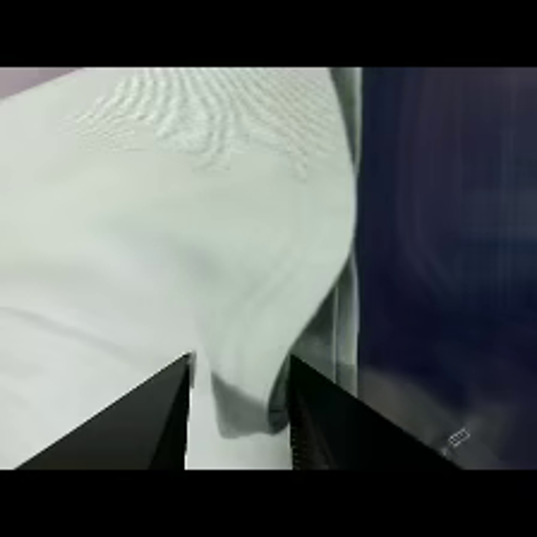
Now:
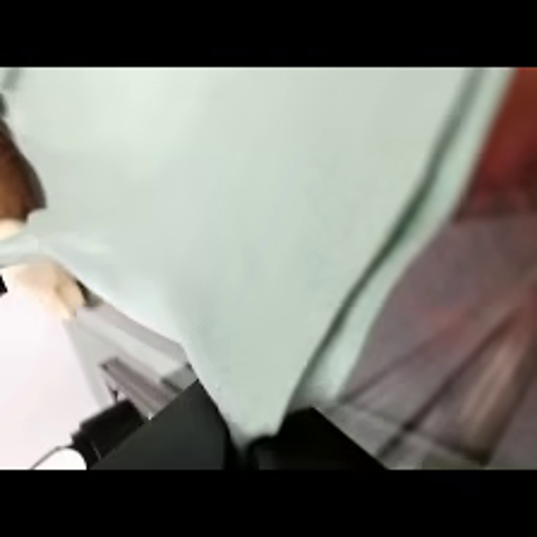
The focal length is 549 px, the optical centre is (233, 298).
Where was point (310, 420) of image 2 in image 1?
on the gripper
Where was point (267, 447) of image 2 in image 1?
on the gripper
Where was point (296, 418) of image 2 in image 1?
on the gripper
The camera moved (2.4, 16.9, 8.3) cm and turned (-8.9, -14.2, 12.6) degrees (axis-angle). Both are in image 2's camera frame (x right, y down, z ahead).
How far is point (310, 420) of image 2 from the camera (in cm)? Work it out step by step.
Same point in image 1: it moves with the camera, so can't triangulate
Depth ≈ 12.3 cm
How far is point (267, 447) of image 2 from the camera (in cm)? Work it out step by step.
Same point in image 1: it moves with the camera, so can't triangulate
Depth ≈ 11.4 cm
